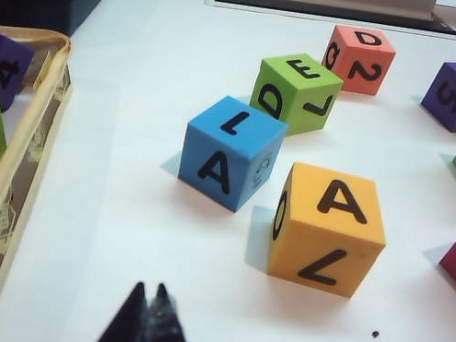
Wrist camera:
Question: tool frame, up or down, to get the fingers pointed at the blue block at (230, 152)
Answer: down

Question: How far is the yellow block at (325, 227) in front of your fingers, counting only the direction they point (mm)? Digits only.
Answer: 103

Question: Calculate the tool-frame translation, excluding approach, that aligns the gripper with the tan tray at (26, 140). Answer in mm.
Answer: left by 87, down by 43

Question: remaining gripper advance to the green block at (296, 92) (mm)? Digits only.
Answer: 243

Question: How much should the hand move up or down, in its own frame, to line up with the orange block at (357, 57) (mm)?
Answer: down by 59

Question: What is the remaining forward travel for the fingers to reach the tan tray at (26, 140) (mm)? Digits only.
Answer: 145

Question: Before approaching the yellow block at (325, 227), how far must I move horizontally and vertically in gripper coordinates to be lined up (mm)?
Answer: right by 79, down by 70

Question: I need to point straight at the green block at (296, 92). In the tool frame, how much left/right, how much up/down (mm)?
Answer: right by 91, down by 55

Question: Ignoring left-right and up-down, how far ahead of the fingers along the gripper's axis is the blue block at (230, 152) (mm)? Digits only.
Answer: 159

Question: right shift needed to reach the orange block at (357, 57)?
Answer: yes

